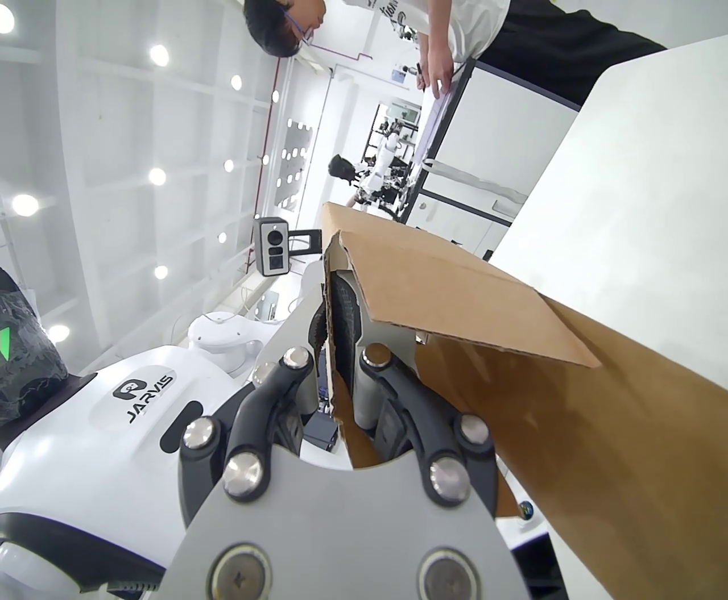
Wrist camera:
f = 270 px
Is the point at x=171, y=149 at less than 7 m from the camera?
Yes.
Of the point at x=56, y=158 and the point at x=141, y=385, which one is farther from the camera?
The point at x=56, y=158.
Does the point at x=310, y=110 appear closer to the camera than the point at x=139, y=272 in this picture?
No.
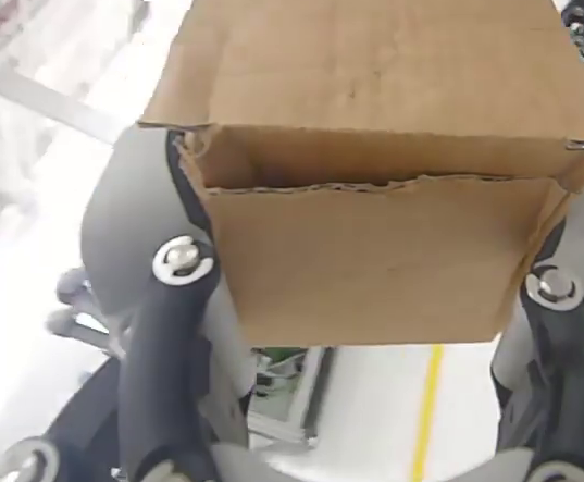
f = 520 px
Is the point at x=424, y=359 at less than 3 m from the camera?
Yes.
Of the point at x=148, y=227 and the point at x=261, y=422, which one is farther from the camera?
The point at x=261, y=422.
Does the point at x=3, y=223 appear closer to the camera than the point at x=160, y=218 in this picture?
No.
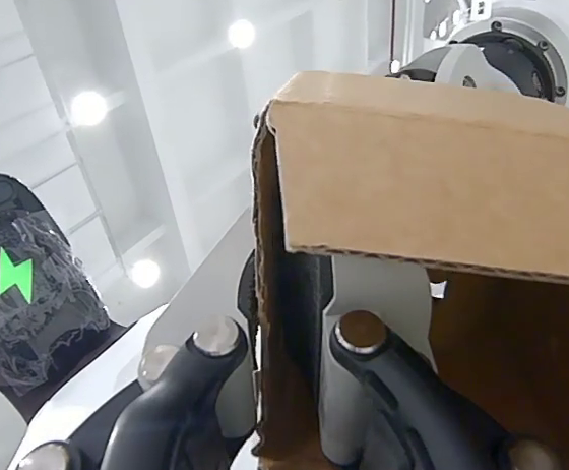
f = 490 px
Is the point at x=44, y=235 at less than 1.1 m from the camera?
Yes.
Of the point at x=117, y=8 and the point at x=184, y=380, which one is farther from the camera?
The point at x=117, y=8.
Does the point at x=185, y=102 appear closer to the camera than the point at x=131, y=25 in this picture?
No.
